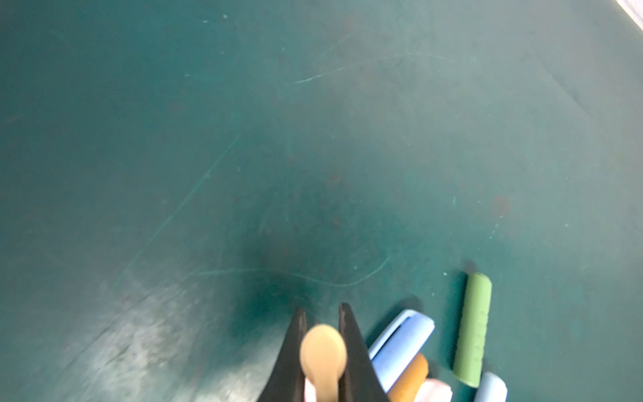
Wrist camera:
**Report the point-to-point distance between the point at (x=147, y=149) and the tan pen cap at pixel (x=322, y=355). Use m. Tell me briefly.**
Estimated: 0.114 m.

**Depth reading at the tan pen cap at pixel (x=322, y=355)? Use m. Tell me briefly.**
Somewhere near 0.071 m.

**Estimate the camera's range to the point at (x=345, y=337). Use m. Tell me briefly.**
Roughly 0.077 m from the viewpoint.

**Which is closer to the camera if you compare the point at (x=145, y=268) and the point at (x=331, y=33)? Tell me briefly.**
The closer one is the point at (x=145, y=268).

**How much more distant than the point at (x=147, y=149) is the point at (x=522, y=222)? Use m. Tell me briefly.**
by 0.062 m

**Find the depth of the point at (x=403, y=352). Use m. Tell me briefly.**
Roughly 0.120 m from the viewpoint.

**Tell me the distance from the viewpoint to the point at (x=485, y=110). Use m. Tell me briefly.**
Close to 0.175 m.

